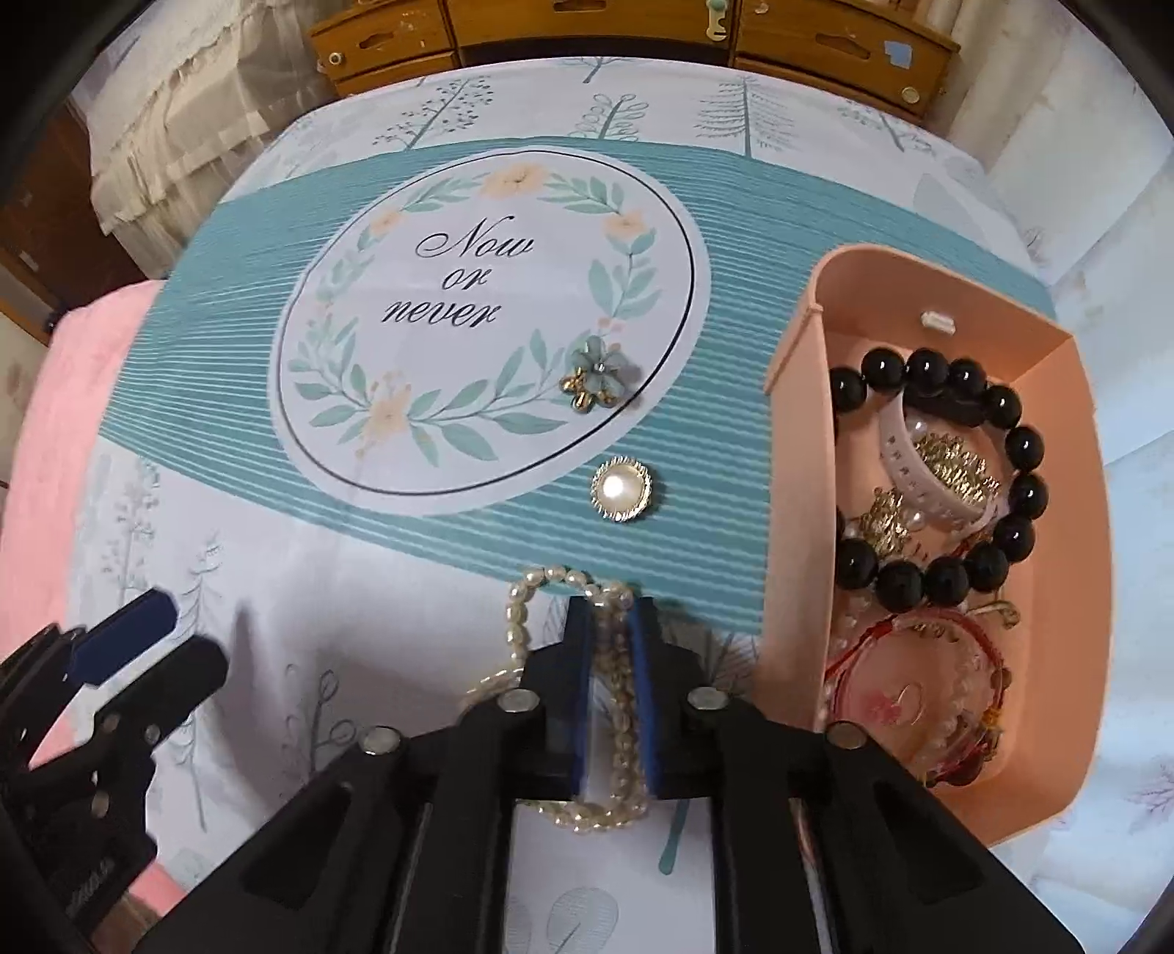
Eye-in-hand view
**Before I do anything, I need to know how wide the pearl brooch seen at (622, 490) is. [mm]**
approx. 19 millimetres

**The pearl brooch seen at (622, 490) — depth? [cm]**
approx. 14 centimetres

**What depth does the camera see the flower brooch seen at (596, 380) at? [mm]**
approx. 147 millimetres

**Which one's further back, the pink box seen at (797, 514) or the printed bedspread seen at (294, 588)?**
the printed bedspread

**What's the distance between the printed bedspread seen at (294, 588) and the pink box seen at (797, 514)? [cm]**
approx. 17 centimetres

